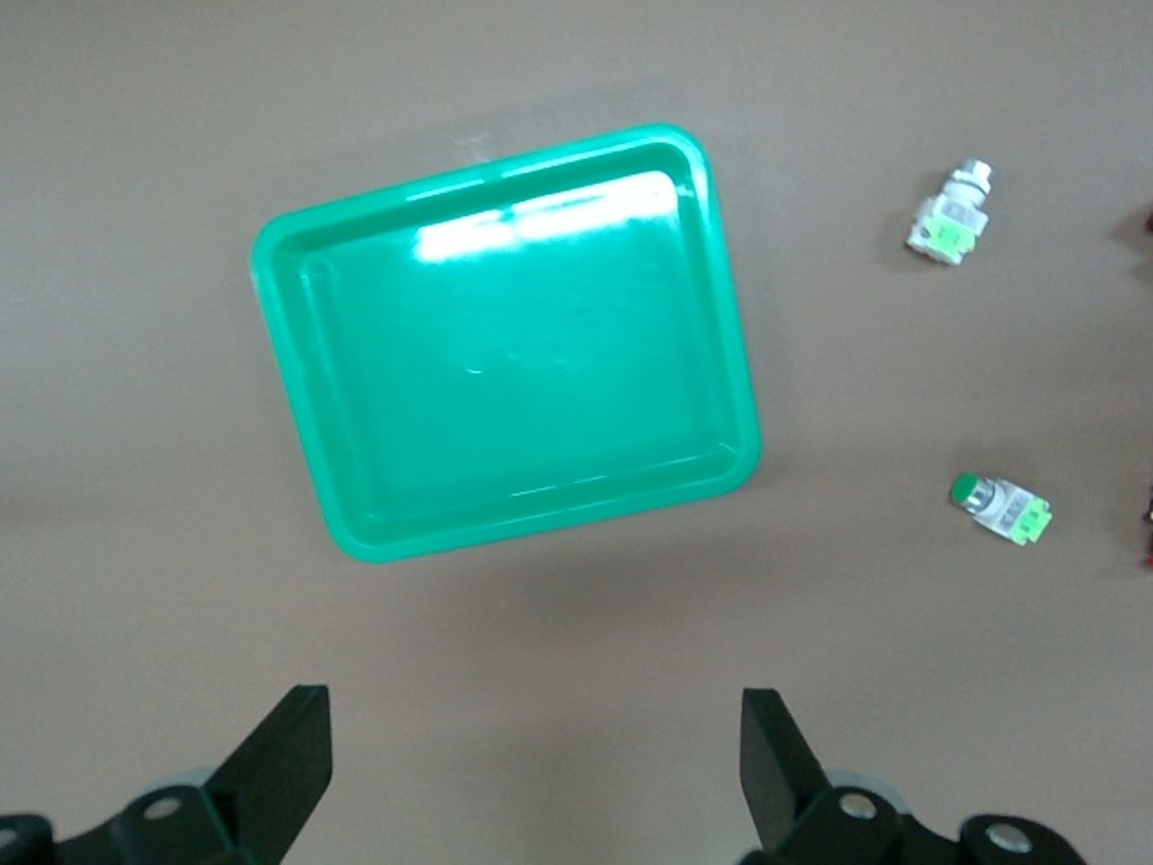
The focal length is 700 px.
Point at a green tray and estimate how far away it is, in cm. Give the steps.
Position in the image: (510, 350)
Endpoints: (291, 400), (733, 298)
Size in the image = sqrt((733 - 291)**2 + (400 - 298)**2) = 454 px
Physical size ~ 32.9 cm
Distance from the camera = focal length * physical size / size in the image = 700 * 32.9 / 454 = 50.7 cm
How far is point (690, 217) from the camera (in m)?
0.493
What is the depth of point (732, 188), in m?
0.503
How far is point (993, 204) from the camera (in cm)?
49.8
